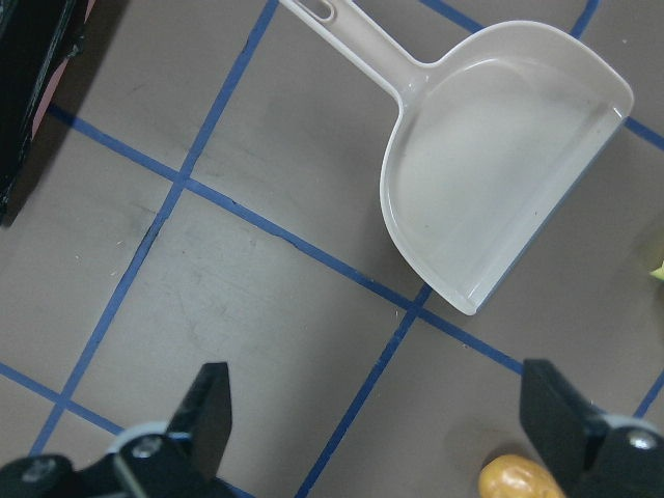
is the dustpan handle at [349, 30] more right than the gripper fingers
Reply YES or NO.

NO

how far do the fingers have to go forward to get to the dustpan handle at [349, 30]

about 24.0 cm

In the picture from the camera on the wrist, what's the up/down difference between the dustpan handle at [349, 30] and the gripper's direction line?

up 15.5 cm

